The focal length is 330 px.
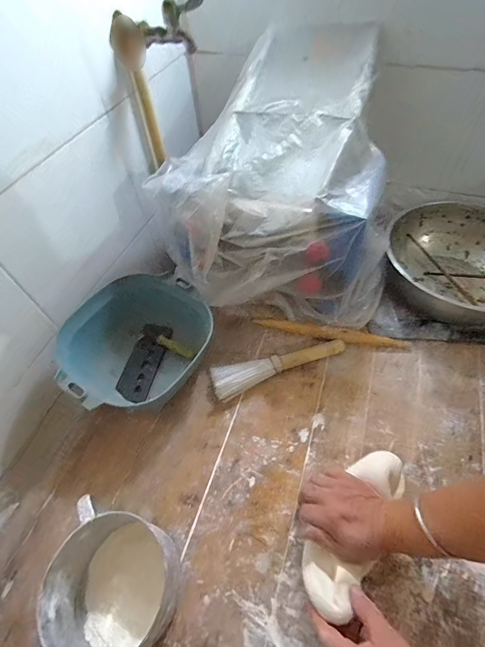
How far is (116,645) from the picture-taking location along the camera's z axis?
39.1cm

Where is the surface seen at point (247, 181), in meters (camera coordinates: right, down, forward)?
(0.008, -0.237, 0.552)

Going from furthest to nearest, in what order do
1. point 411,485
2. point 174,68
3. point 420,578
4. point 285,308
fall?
point 174,68
point 285,308
point 411,485
point 420,578

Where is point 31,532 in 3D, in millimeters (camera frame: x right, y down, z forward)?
(-310, 307, 486)

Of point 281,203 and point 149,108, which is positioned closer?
point 281,203

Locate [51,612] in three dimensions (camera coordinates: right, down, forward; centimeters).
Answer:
(-21.8, 33.1, 37.8)

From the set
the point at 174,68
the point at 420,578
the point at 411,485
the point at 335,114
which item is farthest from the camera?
the point at 174,68

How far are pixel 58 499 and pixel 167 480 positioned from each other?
0.553 ft

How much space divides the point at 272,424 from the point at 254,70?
0.683m

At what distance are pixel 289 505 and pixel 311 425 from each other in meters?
0.127

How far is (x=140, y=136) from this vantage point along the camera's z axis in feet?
2.316

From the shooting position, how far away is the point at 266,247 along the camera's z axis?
538mm

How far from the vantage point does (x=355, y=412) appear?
56.2cm

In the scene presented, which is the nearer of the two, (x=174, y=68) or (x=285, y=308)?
(x=285, y=308)

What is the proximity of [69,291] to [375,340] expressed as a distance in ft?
1.918

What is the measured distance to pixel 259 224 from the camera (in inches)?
20.92

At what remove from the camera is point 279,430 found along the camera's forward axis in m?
0.551

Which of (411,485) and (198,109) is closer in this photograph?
(411,485)

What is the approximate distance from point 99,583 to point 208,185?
0.599m

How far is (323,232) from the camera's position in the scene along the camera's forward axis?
494mm

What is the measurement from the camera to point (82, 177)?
61.7 cm

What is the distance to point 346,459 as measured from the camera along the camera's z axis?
519 millimetres

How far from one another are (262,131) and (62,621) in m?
0.748
